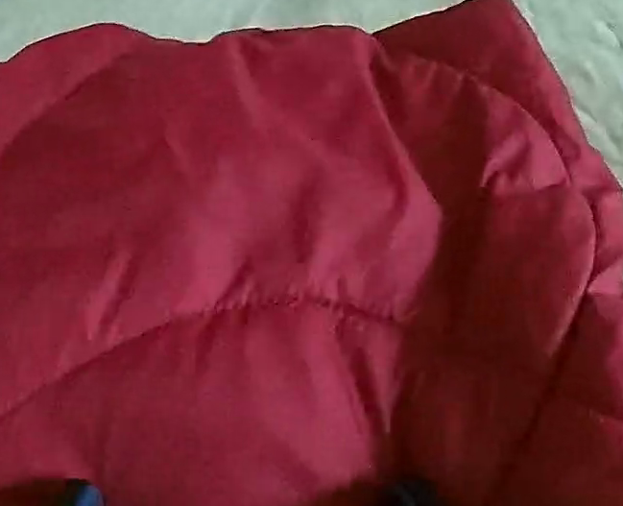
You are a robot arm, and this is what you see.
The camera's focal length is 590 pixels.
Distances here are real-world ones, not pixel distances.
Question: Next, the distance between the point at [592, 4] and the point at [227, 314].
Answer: about 37.0 centimeters

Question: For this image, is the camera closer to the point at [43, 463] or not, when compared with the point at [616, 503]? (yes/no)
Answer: no

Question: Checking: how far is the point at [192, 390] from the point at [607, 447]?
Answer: about 8.4 centimeters

